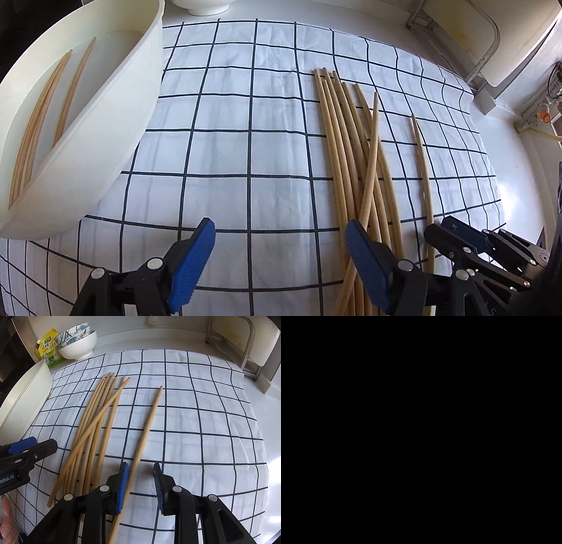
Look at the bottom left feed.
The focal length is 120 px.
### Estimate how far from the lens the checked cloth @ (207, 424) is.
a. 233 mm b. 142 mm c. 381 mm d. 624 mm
b. 142 mm

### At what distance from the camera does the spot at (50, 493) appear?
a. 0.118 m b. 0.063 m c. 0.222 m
a. 0.118 m

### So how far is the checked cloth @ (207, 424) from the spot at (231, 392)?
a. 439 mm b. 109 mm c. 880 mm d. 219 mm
b. 109 mm

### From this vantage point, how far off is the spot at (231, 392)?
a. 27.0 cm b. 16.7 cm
b. 16.7 cm

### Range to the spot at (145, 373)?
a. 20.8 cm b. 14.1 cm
a. 20.8 cm

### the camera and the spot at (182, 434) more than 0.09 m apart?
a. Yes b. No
a. Yes

